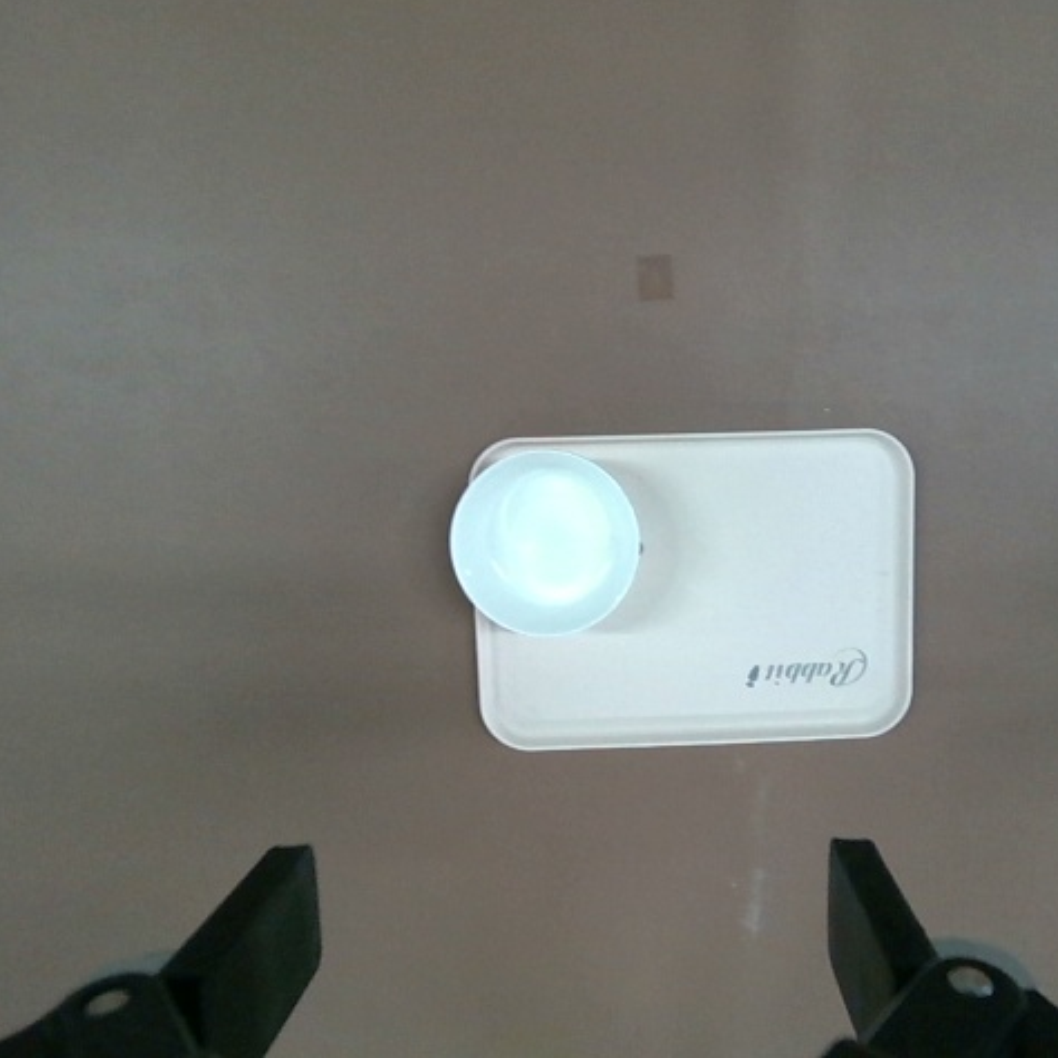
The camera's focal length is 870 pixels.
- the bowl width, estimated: 12 centimetres
